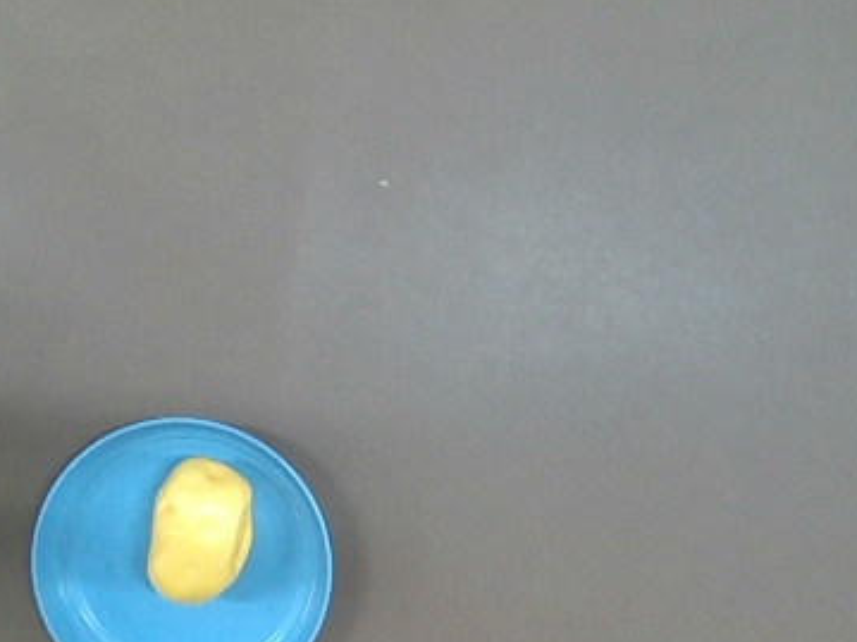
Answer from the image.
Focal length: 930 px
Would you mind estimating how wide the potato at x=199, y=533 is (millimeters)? The true width of the potato at x=199, y=533 is 63 mm.
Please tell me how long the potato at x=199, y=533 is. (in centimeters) The actual length of the potato at x=199, y=533 is close to 8.9 cm.
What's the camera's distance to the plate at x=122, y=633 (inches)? Along the camera's viewing axis, the plate at x=122, y=633 is 24.5 in out.
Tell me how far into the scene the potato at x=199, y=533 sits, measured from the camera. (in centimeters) The potato at x=199, y=533 is at a depth of 56.4 cm.
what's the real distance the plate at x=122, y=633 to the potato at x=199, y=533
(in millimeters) Between the plate at x=122, y=633 and the potato at x=199, y=533, the distance is 114 mm.
